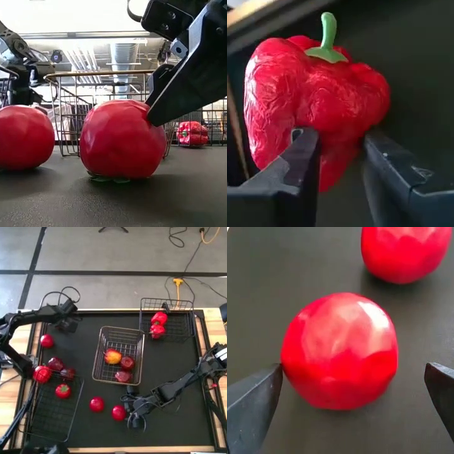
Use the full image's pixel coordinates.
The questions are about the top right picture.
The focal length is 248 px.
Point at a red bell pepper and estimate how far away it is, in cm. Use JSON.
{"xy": [314, 102], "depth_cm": 10.4}
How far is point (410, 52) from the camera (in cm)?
14.1
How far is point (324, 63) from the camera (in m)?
0.113
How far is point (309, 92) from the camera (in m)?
0.106
